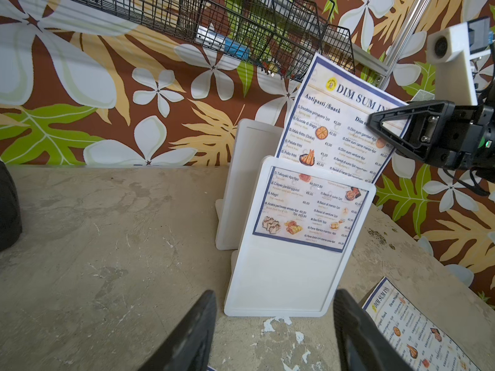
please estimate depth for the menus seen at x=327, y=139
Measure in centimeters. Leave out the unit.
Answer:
25.2
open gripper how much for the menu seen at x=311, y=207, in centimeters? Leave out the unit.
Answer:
8.9
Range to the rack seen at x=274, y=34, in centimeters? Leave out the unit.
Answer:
32.7
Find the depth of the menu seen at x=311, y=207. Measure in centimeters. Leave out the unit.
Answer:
27.2
